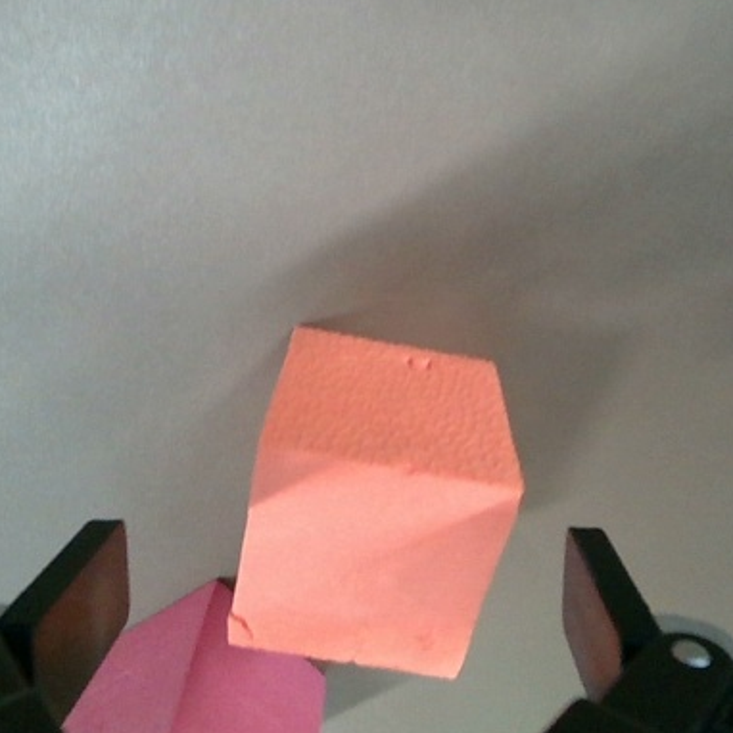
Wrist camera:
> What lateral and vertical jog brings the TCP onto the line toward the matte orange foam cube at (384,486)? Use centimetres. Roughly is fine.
Shift 1 cm to the right and 2 cm up.
